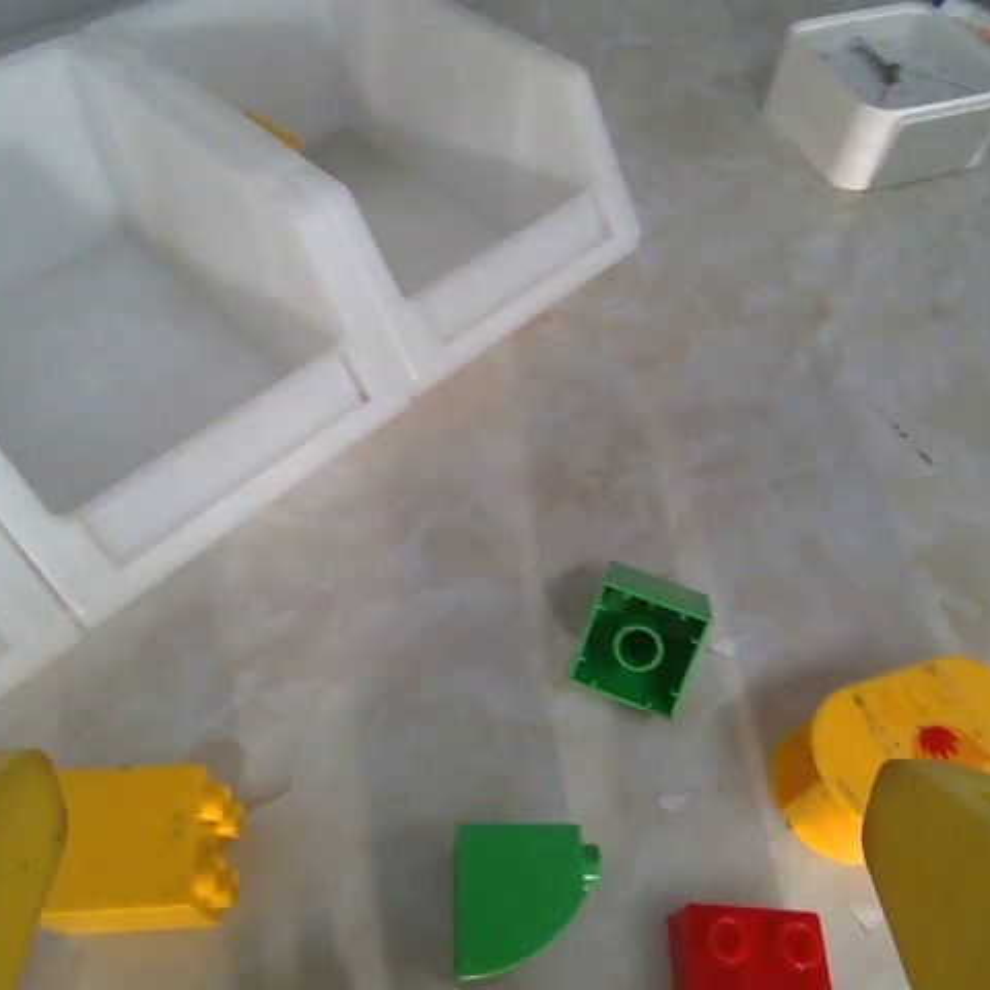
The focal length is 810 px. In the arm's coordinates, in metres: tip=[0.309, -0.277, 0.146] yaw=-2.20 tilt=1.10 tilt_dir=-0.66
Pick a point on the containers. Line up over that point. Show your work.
Containers: at (328, 351)
Where the gripper would land: (430, 959)
Gap right in the picture ≈ -0.037 m
Gap up in the picture ≈ 0.160 m
Picture right, in the arm's axes = (cos(yaw), sin(yaw)) = (cos(-2.20), sin(-2.20)) = (-0.589, -0.808)
Picture up, in the arm's axes = (-sin(yaw), cos(yaw)) = (0.808, -0.589)
Move = gap right * picture right + gap up * picture up = -0.037 * (-0.589, -0.808) + 0.160 * (0.808, -0.589) = (0.151, -0.064) m
New position = tip + move = (0.309, -0.277) + (0.151, -0.064) = (0.460, -0.341) m
Length of the move = sqrt(0.151^2 + (-0.064)^2) = 0.164 m
Lined up already (within 0.02 m)? 0.164 >= 0.02, so no
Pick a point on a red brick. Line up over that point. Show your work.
Red brick: at (749, 955)
Where the gripper would land: (430, 959)
Gap right in the picture ≈ 0.071 m
Gap up in the picture ≈ -0.002 m
Picture right, in the arm's axes = (cos(yaw), sin(yaw)) = (cos(-2.20), sin(-2.20)) = (-0.589, -0.808)
Picture up, in the arm's axes = (-sin(yaw), cos(yaw)) = (0.808, -0.589)
Move = gap right * picture right + gap up * picture up = 0.071 * (-0.589, -0.808) + (-0.002) * (0.808, -0.589) = (-0.043, -0.056) m
New position = tip + move = (0.309, -0.277) + (-0.043, -0.056) = (0.266, -0.333) m
Length of the move = sqrt((-0.043)^2 + (-0.056)^2) = 0.071 m
Lined up already (within 0.02 m)? 0.071 >= 0.02, so no
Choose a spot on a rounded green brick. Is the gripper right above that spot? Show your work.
Rounded green brick: at (516, 894)
Where the gripper would land: (430, 959)
Gap right in the picture ≈ 0.018 m
Gap up in the picture ≈ 0.009 m
Picture right, in the arm's axes = (cos(yaw), sin(yaw)) = (cos(-2.20), sin(-2.20)) = (-0.589, -0.808)
Picture up, in the arm's axes = (-sin(yaw), cos(yaw)) = (0.808, -0.589)
Move = gap right * picture right + gap up * picture up = 0.018 * (-0.589, -0.808) + 0.009 * (0.808, -0.589) = (-0.003, -0.020) m
New position = tip + move = (0.309, -0.277) + (-0.003, -0.020) = (0.306, -0.297) m
Length of the move = sqrt((-0.003)^2 + (-0.020)^2) = 0.02022 m
Lined up (within 0.02 m)? 0.02022 >= 0.02, so no
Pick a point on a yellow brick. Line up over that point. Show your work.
Yellow brick: at (143, 842)
Where the gripper would land: (430, 959)
Gap right in the picture ≈ -0.067 m
Gap up in the picture ≈ 0.019 m
Picture right, in the arm's axes = (cos(yaw), sin(yaw)) = (cos(-2.20), sin(-2.20)) = (-0.589, -0.808)
Picture up, in the arm's axes = (-sin(yaw), cos(yaw)) = (0.808, -0.589)
Move = gap right * picture right + gap up * picture up = -0.067 * (-0.589, -0.808) + 0.019 * (0.808, -0.589) = (0.055, 0.043) m
New position = tip + move = (0.309, -0.277) + (0.055, 0.043) = (0.364, -0.234) m
Length of the move = sqrt(0.055^2 + 0.043^2) = 0.070 m
Lined up already (within 0.02 m)? 0.070 >= 0.02, so no
